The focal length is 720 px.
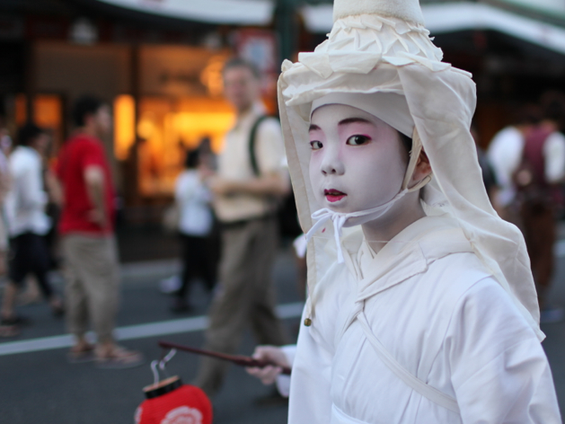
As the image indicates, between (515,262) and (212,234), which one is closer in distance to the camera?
(515,262)

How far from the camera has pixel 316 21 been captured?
11.0 metres

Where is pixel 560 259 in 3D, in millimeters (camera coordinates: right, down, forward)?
(4036, 688, 10268)

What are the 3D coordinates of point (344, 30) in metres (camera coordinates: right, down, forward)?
(0.14, -0.40, 1.59)

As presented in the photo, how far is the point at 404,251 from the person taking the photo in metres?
1.64

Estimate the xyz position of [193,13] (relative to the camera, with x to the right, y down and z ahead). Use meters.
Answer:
(-1.24, -2.78, 10.25)

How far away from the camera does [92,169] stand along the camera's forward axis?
5.34 meters

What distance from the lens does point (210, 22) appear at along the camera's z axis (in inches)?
408

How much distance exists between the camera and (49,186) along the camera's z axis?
815cm

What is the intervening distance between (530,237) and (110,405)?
3.84 meters

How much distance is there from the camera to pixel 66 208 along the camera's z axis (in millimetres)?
5472

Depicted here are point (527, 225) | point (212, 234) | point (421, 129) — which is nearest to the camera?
point (421, 129)

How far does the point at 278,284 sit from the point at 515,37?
7.27m

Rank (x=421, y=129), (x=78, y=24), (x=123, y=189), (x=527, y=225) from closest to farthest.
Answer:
(x=421, y=129), (x=527, y=225), (x=78, y=24), (x=123, y=189)

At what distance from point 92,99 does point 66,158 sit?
1.66 feet

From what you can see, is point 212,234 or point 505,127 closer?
point 212,234

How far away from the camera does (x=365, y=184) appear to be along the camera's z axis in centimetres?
157

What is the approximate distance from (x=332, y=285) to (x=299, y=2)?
10221 mm

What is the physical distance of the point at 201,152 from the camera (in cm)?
757

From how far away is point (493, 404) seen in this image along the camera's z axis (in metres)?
1.37

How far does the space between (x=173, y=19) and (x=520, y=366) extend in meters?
9.40

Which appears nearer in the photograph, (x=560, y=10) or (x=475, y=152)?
(x=475, y=152)

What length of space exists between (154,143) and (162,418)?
1157 cm
